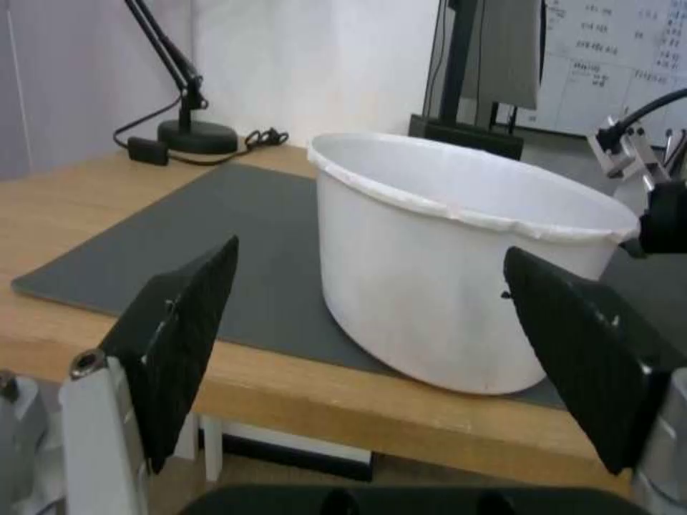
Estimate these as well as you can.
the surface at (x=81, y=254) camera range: 286 millimeters
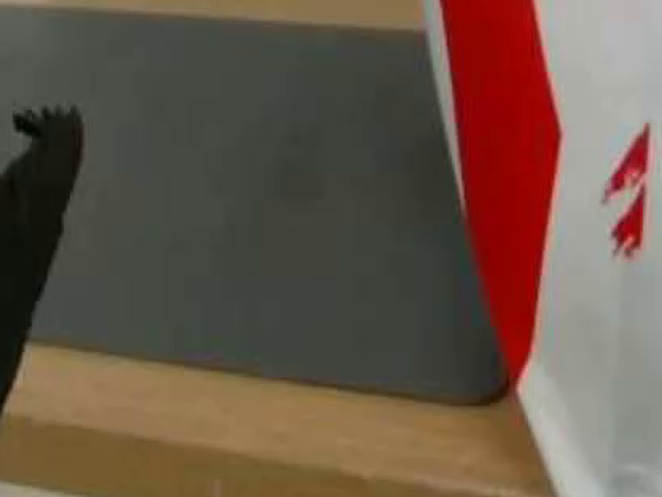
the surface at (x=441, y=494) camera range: 221 millimeters
